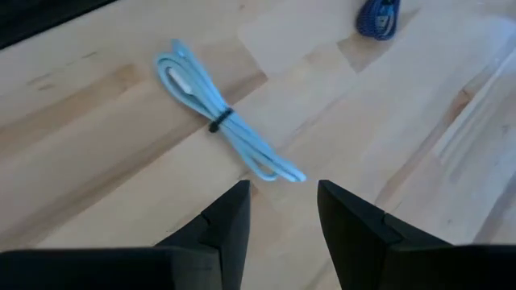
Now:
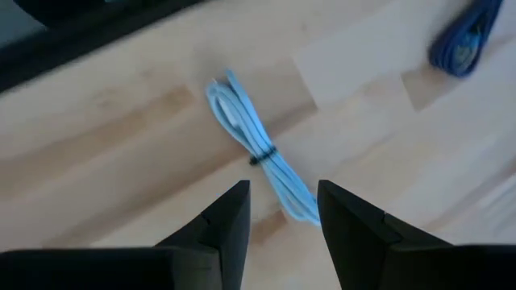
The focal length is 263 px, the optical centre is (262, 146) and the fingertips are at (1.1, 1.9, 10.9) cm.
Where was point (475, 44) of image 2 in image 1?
[391, 12]
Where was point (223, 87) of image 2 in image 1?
[172, 54]
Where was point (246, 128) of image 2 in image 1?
[201, 92]
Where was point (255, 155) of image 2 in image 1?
[212, 118]
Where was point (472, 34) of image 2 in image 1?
[386, 4]
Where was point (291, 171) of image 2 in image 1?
[251, 130]
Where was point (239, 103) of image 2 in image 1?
[191, 68]
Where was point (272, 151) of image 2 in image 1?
[229, 111]
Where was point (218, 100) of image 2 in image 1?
[169, 70]
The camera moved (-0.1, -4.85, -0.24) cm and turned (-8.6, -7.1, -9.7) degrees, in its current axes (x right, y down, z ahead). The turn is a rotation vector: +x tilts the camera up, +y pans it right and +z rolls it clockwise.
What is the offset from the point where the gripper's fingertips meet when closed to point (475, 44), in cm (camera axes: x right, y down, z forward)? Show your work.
In image 1: (391, 12)
Lens distortion: small
Corrected for the turn = (391, 12) rotated by (8.6, 7.1, 9.7) degrees = (478, -24)
Shift in y = -24 - 44 = -68 px
Pixels from centre = -24 - 146 = -170 px
Depth = (focal length · move down - pixels from centre · move ahead) / shift = (263 · (-4.85) - (-170) · (-0.24)) / (-68) = (-1275.55 - 40.8) / (-68) = -1316.35 / (-68) = 19.4 cm
Right of the camera ≈ 15.9 cm
Down from the camera ≈ -7.6 cm
Offset = (right, down, depth) - fingertips = (15.9, -7.6, 19.4) - (1.1, 1.9, 10.9) = (14.8, -9.5, 8.5) cm
Between the fingers? no
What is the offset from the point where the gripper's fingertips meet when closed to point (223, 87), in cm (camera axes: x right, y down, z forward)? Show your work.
In image 1: (172, 54)
Lens distortion: small
Corrected for the turn = (172, 54) rotated by (8.6, 7.1, 9.7) degrees = (223, -1)
Shift in y = -1 - 87 = -88 px
Pixels from centre = -1 - 146 = -147 px
Depth = (focal length · move down - pixels from centre · move ahead) / shift = (263 · (-4.85) - (-147) · (-0.24)) / (-88) = (-1275.55 - 35.28) / (-88) = -1310.83 / (-88) = 14.9 cm
Right of the camera = (x - centre x) · depth / focal length = (223 - 262) · 14.9 / 263 = -2.2 cm
Down from the camera = (y - centre y) · depth / focal length = (87 - 146) · 14.9 / 263 = -3.3 cm
Offset = (right, down, depth) - fingertips = (-2.2, -3.3, 14.9) - (1.1, 1.9, 10.9) = (-3.3, -5.2, 4.0) cm
Between the fingers? no
